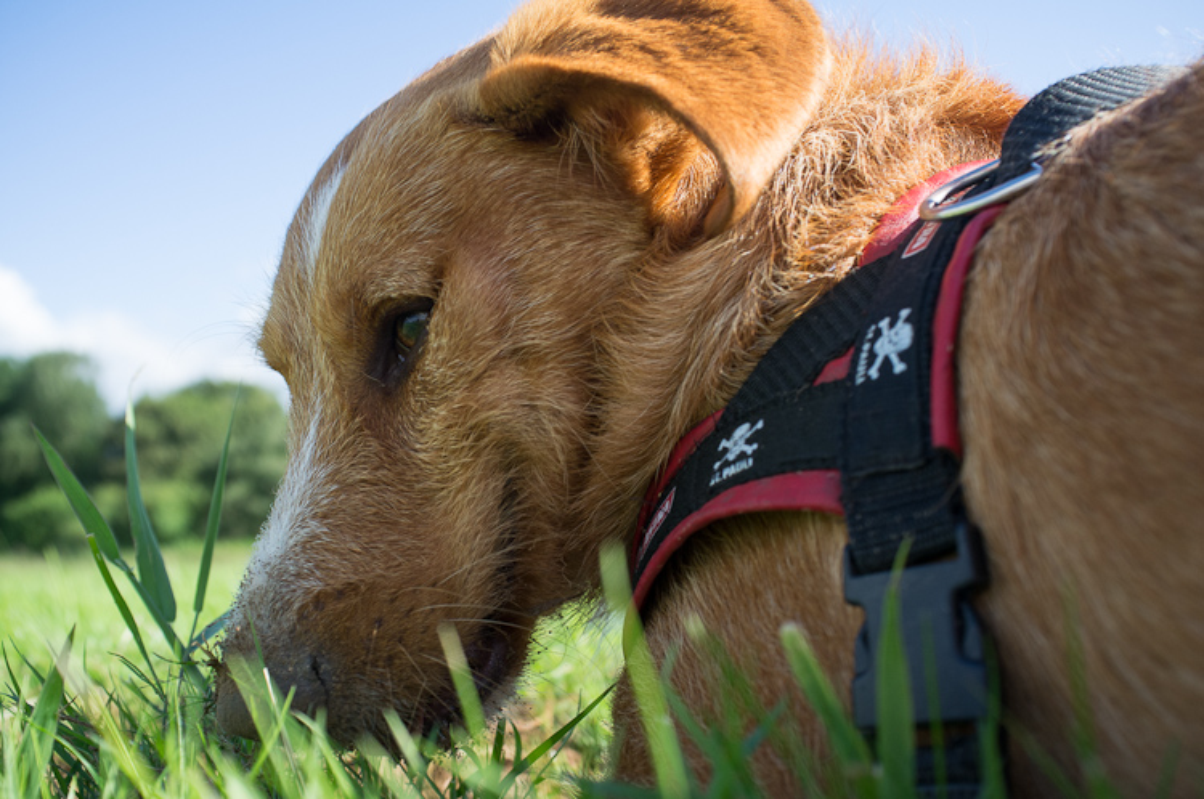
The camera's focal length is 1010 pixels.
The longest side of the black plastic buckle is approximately 5.5cm.
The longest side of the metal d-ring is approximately 4.0cm.
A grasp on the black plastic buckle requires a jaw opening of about 3.3cm.
